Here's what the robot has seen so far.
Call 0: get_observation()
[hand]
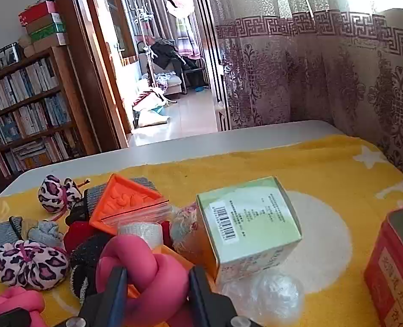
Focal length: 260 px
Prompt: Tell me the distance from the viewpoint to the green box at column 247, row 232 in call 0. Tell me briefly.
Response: Close to 13.4 cm.

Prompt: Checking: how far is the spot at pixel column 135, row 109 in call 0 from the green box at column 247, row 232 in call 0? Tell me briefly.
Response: approx 330.2 cm

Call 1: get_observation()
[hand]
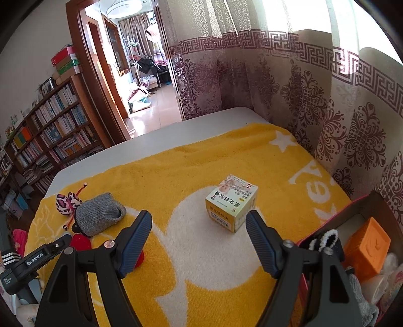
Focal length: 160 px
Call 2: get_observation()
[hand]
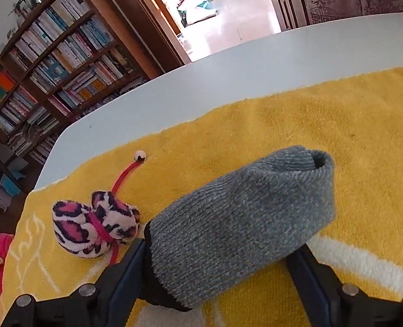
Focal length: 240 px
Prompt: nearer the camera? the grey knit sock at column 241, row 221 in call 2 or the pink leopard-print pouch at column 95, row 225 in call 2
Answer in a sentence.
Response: The grey knit sock is the nearer one.

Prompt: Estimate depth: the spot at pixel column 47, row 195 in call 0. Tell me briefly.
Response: 32.9 cm from the camera.

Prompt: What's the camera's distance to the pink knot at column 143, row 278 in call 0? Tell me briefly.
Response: Looks like 10.2 cm.

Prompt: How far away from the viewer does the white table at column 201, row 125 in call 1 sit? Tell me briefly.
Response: About 41.4 cm from the camera.

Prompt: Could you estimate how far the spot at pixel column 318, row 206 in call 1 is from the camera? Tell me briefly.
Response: 17.5 cm.

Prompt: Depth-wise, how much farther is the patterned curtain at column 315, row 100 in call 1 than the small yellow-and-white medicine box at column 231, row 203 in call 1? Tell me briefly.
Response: Approximately 8.2 cm.

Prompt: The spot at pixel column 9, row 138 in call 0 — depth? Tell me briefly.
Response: Approximately 150.3 cm.

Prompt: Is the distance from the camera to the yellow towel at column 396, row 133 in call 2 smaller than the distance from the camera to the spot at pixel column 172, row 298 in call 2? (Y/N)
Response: N

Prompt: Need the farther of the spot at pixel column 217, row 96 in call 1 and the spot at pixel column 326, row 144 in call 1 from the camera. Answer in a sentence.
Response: The farther one is the spot at pixel column 217, row 96 in call 1.

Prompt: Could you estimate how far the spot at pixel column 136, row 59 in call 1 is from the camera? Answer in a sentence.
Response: The camera is 307.9 cm from the spot at pixel column 136, row 59 in call 1.

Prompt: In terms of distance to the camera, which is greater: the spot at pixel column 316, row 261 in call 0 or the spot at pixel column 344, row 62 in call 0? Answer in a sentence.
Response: The spot at pixel column 344, row 62 in call 0 is farther.

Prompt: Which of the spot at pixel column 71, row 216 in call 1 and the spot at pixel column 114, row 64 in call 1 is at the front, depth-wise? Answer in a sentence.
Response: That's the spot at pixel column 71, row 216 in call 1.

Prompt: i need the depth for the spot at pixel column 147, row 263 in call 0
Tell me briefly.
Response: Roughly 10.6 cm from the viewpoint.

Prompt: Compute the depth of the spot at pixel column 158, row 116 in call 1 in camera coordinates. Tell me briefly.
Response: Somewhere near 237.2 cm.

